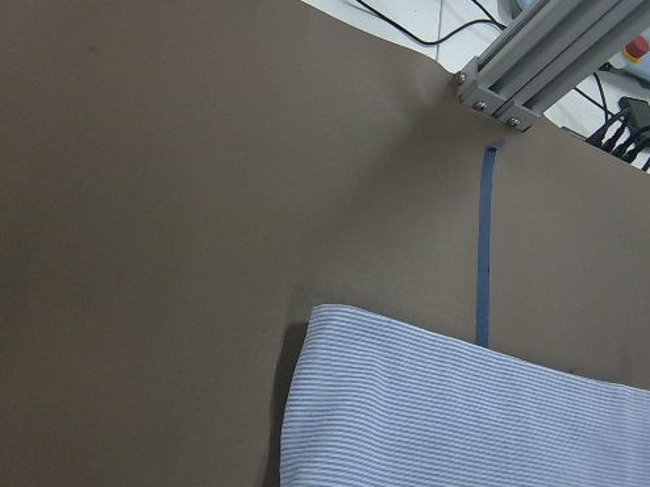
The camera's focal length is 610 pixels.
Out of the spot at pixel (61, 299) and the spot at pixel (462, 44), which one is the farther away?
=> spot at pixel (462, 44)
Please tell me the depth of the spot at pixel (144, 262) as seen from the camera. Answer in centimetres. A rough figure will do. Number only.
=> 32
What's the depth of the spot at pixel (516, 396) in this frame in centimetres? A rough figure will do. Number only.
=> 36
How far is the spot at pixel (354, 423) from where the picture was taken in centimetres? A rough figure will do. Number only.
=> 32
I'd like to know the distance between the spot at pixel (462, 44) and the spot at pixel (516, 396). Answer in centimetres. A rough figure will do. Number only.
=> 45
Kindly provide the distance between the spot at pixel (361, 406) and the spot at pixel (144, 262). Answer in centimetres. A rough figure will do. Number only.
=> 13
Looking at this photo, what's the depth of the spot at pixel (554, 438) in centimetres? A rough figure will do. Number only.
=> 36
